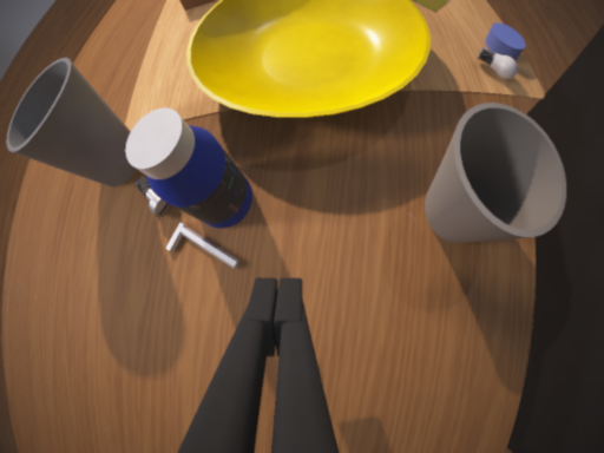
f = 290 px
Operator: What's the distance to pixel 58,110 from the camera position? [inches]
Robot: Approximately 4.4 inches.
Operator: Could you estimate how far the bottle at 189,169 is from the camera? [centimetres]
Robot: Around 12.0 centimetres.
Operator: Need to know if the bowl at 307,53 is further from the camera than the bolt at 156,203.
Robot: yes
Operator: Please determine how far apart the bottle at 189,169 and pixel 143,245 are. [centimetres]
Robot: That's roughly 11.0 centimetres.
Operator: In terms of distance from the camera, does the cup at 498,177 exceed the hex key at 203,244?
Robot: no
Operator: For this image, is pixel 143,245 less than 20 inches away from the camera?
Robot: yes
